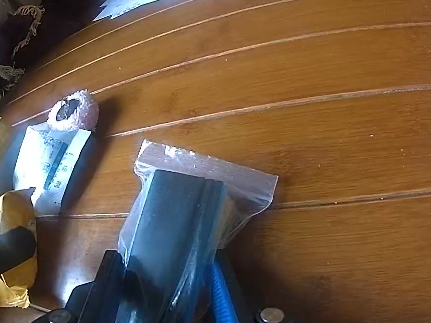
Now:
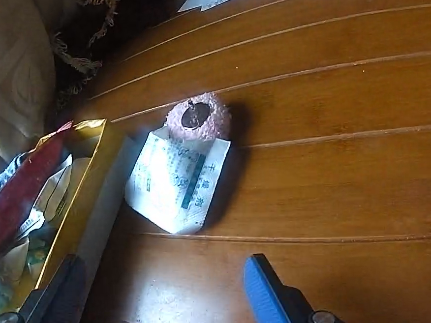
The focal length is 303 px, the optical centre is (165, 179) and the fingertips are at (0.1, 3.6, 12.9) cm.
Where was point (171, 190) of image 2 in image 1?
[36, 174]
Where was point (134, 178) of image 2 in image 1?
[17, 167]
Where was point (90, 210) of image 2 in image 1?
out of view
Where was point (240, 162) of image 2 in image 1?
[101, 150]
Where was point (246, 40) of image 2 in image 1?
[137, 42]
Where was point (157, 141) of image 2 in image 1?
[30, 133]
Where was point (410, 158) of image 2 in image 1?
[252, 134]
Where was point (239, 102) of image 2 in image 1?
[112, 98]
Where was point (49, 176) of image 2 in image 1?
out of view
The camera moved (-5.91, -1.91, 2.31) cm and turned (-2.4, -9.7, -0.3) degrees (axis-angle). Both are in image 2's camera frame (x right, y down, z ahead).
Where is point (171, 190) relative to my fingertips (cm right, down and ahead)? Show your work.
Same point in image 1: (36, 174)
Lens distortion: too large to triangulate
Depth ≈ 18.6 cm
Right of the camera = (x - centre x) * depth / focal length = (171 - 165) * 18.6 / 303 = 0.4 cm
Down from the camera = (y - centre y) * depth / focal length = (190 - 179) * 18.6 / 303 = 0.7 cm
From the fingertips = (right, down, depth) - fingertips = (0.4, 0.7, 18.6) - (0.1, 3.6, 12.9) = (0.3, -2.9, 5.7) cm
Between the fingers? no
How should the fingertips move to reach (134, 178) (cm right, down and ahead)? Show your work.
Same point in image 1: (17, 167)
Lens distortion: too large to triangulate
Depth ≈ 22.0 cm
Right of the camera = (x - centre x) * depth / focal length = (134 - 165) * 22.0 / 303 = -2.3 cm
Down from the camera = (y - centre y) * depth / focal length = (178 - 179) * 22.0 / 303 = -0.1 cm
From the fingertips = (right, down, depth) - fingertips = (-2.3, -0.1, 22.0) - (0.1, 3.6, 12.9) = (-2.4, -3.7, 9.1) cm
Between the fingers? no
